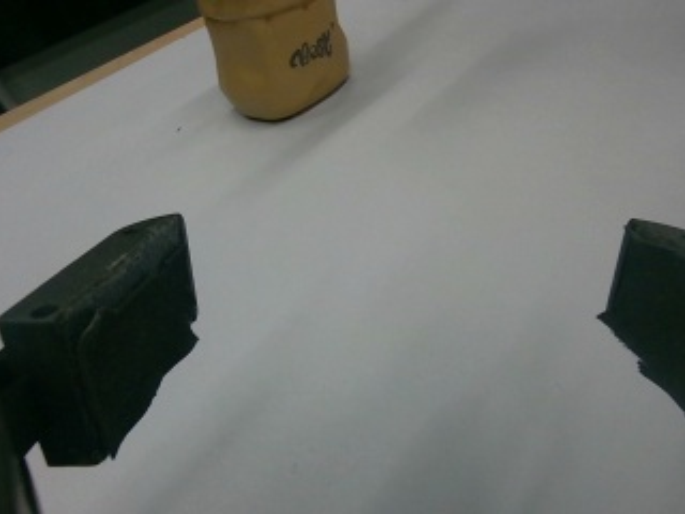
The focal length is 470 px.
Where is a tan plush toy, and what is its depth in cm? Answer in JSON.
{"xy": [279, 37], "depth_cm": 25.1}
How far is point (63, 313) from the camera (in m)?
0.063
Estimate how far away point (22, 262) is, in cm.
22.7
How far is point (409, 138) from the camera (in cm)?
24.8
